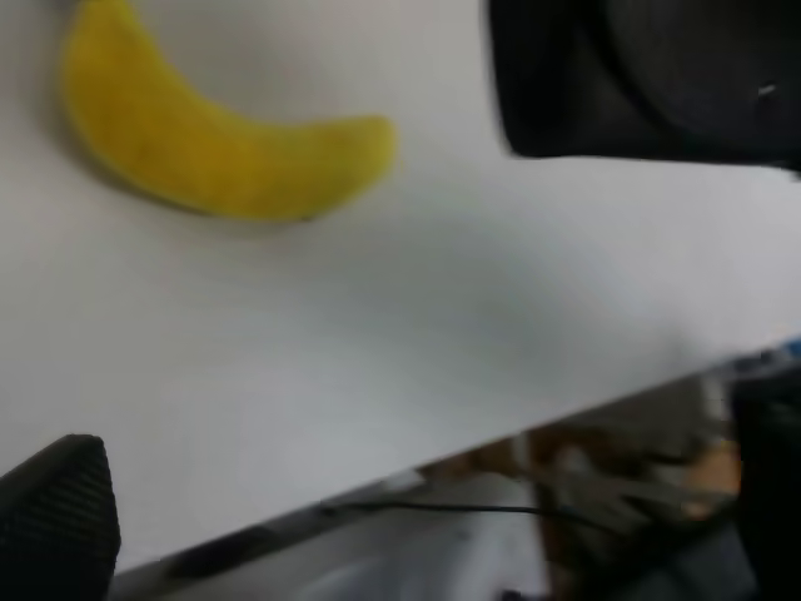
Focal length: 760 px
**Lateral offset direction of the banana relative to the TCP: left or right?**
left

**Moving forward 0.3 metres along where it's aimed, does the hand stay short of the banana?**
no

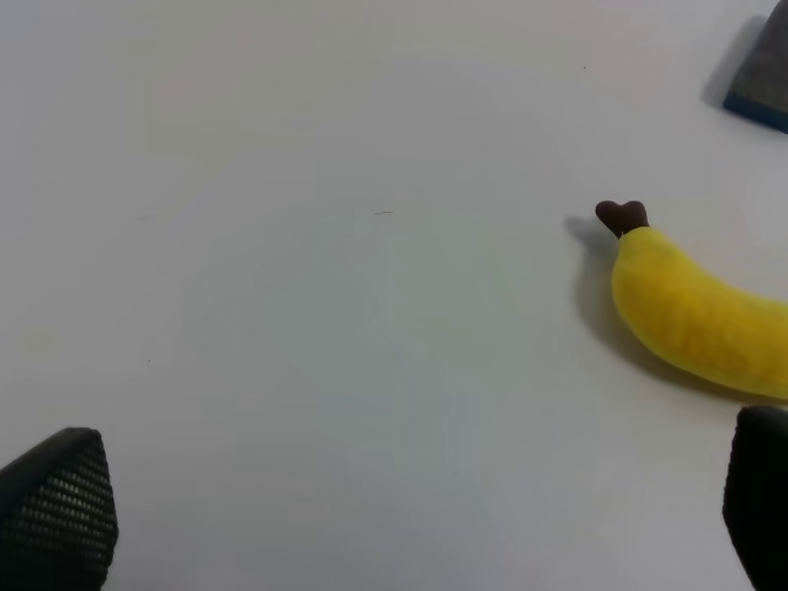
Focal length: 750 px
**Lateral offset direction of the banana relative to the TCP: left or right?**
right

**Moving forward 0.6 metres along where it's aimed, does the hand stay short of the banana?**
no

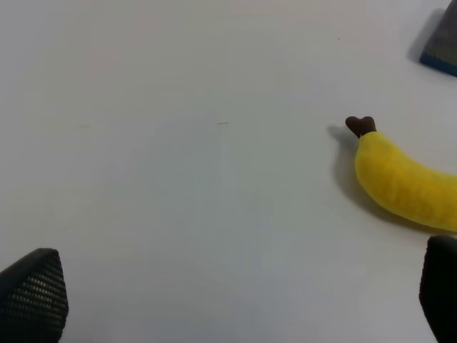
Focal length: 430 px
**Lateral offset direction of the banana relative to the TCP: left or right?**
right

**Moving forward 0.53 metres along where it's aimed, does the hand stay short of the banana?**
no

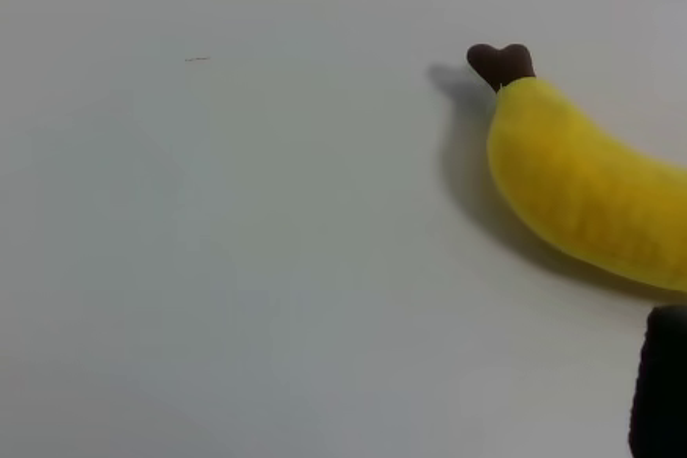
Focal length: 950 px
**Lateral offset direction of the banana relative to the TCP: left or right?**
right

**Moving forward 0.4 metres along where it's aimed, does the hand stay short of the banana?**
no

